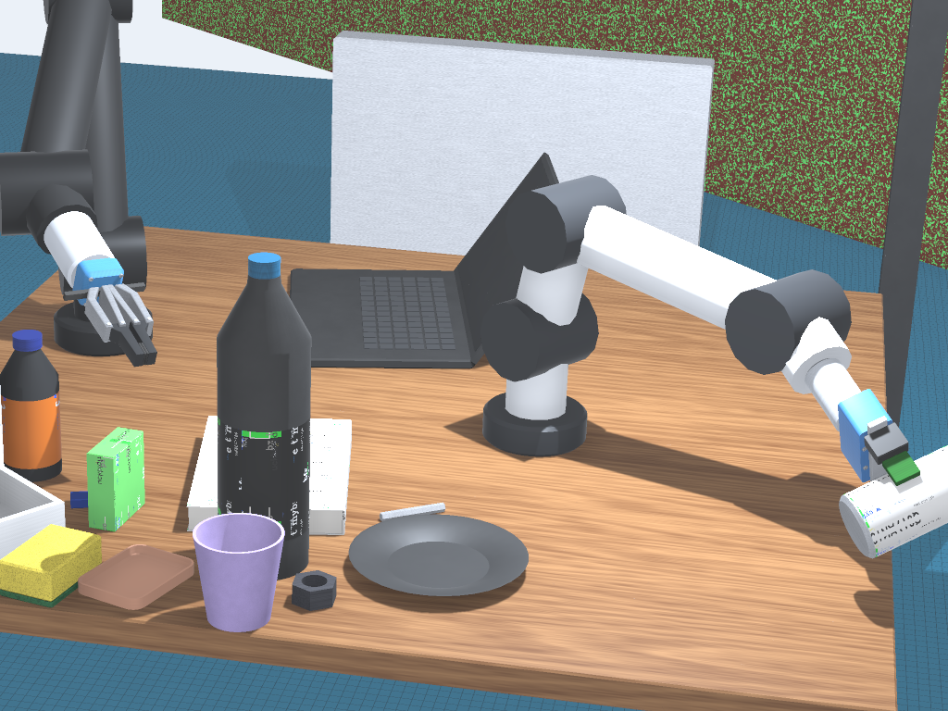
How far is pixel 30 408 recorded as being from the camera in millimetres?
2150

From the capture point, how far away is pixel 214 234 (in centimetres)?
296.6

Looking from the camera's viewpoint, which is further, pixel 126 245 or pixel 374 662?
pixel 126 245

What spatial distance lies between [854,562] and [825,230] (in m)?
3.331

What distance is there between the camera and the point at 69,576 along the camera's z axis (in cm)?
194.8

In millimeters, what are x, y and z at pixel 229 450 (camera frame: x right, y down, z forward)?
(-229, 89, 1957)

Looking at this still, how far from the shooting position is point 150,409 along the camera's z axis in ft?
7.778

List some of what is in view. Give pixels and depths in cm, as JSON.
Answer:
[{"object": "sponge", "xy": [49, 565], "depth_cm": 192.9}, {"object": "plate", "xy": [438, 555], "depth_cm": 205.2}]

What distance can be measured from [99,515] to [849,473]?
80.9cm

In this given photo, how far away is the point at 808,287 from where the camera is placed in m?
2.112

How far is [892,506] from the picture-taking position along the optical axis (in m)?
1.953

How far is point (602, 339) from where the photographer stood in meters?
2.637

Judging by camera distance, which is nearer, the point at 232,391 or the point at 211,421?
the point at 232,391

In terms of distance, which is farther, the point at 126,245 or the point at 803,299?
the point at 126,245

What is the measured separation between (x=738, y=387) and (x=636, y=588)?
1.804ft

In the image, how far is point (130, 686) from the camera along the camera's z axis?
310.7 centimetres

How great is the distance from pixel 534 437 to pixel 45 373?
0.527 meters

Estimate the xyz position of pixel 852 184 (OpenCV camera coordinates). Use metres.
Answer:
(0.947, -0.428, 5.234)
